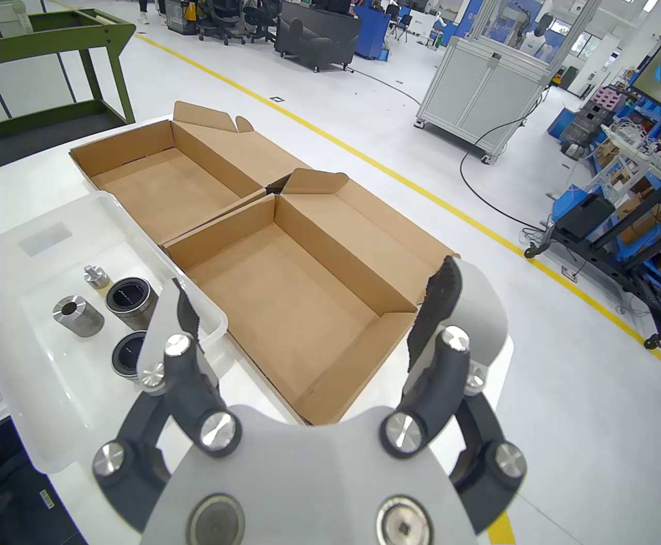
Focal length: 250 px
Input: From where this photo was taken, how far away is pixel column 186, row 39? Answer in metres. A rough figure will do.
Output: 3.1
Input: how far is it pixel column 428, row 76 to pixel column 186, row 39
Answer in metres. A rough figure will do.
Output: 4.2
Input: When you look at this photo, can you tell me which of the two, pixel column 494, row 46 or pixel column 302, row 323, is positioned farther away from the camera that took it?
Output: pixel column 494, row 46
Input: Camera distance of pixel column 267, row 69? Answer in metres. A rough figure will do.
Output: 2.9
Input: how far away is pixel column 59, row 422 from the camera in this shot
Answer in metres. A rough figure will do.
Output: 0.3
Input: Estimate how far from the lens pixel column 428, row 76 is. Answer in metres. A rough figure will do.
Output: 4.6
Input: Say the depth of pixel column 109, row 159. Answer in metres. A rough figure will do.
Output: 0.5
